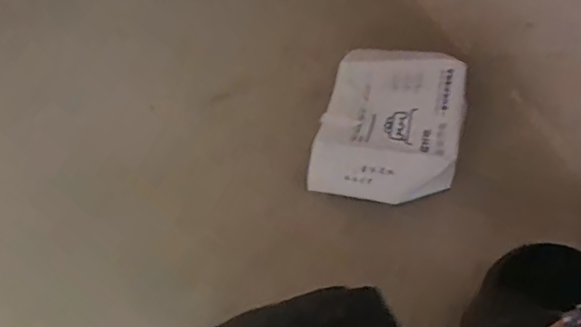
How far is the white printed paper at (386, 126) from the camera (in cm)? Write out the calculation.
Endpoints: (314, 136), (460, 136)
Physical span ≈ 35.3 cm
Span in pixels = 460 − 314 = 146 px
Focal length ≈ 540 px
Depth = focal length × physical span ÷ span in pixels = 540 × 35.3 ÷ 146 = 130.6 cm
